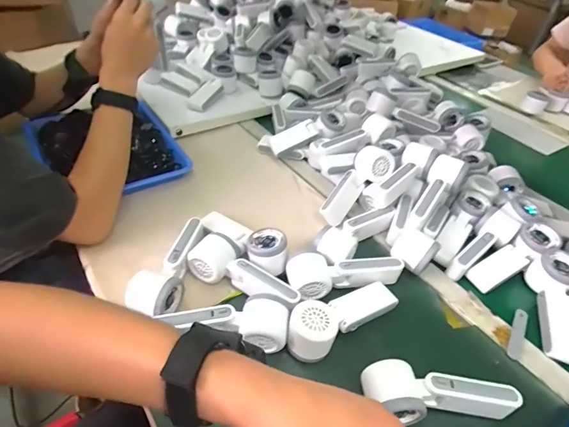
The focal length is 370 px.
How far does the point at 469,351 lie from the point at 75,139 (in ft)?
2.518

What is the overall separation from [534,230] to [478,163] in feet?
0.650

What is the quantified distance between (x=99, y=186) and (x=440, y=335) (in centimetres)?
56.1

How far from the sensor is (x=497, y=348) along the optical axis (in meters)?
0.484

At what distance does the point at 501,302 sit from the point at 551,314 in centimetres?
9.0

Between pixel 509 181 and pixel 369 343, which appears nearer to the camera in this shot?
pixel 369 343

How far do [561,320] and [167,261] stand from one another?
1.801 ft

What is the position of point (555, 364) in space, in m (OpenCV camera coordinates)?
(0.348, 0.194, 0.470)

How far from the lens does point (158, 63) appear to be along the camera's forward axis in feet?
2.265

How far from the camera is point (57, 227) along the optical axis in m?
0.502

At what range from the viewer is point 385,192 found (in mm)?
596

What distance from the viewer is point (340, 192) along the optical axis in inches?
25.25

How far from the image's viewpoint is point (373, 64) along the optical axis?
103.4cm

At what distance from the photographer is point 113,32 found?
0.564m

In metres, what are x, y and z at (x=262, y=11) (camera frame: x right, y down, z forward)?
(-0.066, -0.610, 1.100)

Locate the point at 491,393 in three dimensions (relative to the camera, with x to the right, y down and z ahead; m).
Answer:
(0.226, 0.196, 0.397)

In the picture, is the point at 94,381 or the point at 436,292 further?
the point at 436,292

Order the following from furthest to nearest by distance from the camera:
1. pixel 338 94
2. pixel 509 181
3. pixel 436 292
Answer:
1. pixel 338 94
2. pixel 509 181
3. pixel 436 292

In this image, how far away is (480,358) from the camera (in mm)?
476

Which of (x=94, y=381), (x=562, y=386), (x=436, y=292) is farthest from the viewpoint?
(x=436, y=292)

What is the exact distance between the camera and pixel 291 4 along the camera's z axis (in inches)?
42.78

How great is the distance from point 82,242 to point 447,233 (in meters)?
0.598
